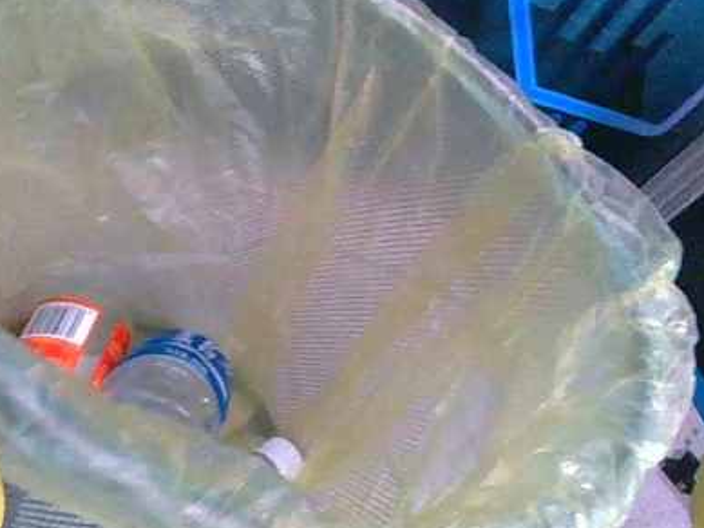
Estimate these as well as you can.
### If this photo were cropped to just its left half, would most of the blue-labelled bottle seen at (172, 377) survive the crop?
yes

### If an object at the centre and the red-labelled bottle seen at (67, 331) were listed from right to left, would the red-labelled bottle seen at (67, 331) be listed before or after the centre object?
after

